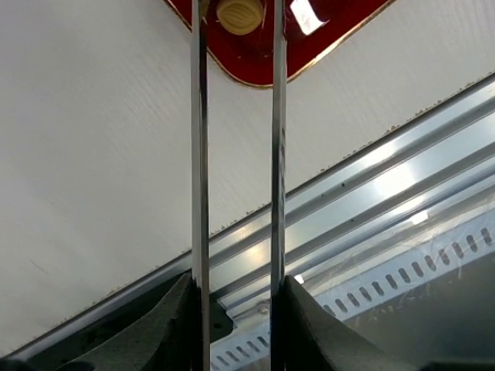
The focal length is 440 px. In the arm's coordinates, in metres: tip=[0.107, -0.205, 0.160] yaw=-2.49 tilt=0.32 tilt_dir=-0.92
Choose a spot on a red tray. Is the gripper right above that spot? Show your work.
Red tray: at (330, 1)
Spot straight below the gripper: (239, 135)
Offset right in the picture ≈ 0.050 m
Offset up in the picture ≈ 0.077 m
Picture right, in the arm's axes = (cos(yaw), sin(yaw)) = (cos(-2.49), sin(-2.49)) = (-0.795, -0.606)
Picture up, in the arm's axes = (-sin(yaw), cos(yaw)) = (0.606, -0.795)
Move = offset right * picture right + offset up * picture up = 0.050 * (-0.795, -0.606) + 0.077 * (0.606, -0.795) = (0.007, -0.092) m
Goal = tip + move = (0.107, -0.205) + (0.007, -0.092) = (0.114, -0.297) m
Length of the move = sqrt(0.007^2 + (-0.092)^2) = 0.092 m
Lined up (within 0.02 m)? 0.092 >= 0.02, so no
